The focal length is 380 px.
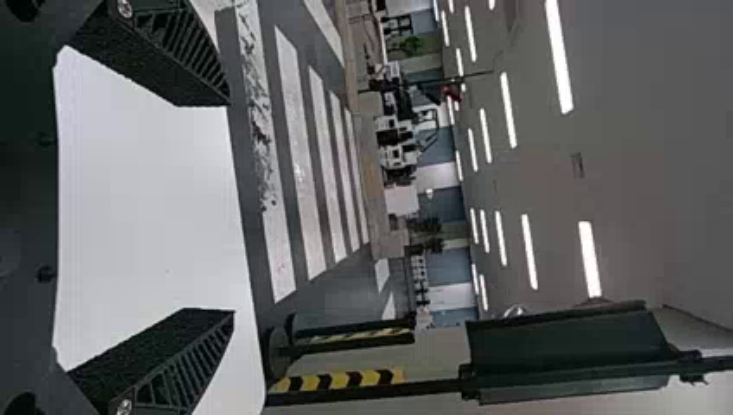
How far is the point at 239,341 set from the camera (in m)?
0.595

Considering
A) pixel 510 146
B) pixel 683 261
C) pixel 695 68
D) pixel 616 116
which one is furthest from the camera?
pixel 510 146

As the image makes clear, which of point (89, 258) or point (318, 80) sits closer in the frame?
point (89, 258)

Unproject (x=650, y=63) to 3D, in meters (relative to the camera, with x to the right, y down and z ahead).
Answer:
(1.897, -0.974, 2.535)

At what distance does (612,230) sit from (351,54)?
5.030 meters

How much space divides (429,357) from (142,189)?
7.793 ft

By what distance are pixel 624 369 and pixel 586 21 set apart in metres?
3.145

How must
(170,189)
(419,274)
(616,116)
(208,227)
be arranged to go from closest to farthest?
(170,189) < (208,227) < (616,116) < (419,274)

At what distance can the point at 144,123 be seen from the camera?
1.506 feet

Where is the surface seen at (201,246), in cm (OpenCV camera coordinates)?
(-24.5, 5.8, 53.5)

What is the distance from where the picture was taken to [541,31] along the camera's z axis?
450.2cm

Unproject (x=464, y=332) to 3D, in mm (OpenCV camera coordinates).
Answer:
(683, 948, 2793)

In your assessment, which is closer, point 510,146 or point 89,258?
point 89,258

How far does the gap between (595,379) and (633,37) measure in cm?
252.4

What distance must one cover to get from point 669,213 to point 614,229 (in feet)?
2.669

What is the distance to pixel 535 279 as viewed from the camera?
6.151m

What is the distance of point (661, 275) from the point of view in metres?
2.734

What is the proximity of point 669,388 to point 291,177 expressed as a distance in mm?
2852

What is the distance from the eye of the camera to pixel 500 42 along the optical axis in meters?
6.287

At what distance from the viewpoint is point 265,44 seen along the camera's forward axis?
298.1 centimetres

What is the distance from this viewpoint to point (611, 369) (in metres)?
1.341

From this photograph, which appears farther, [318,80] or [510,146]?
[510,146]

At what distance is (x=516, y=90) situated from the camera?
5.897 metres
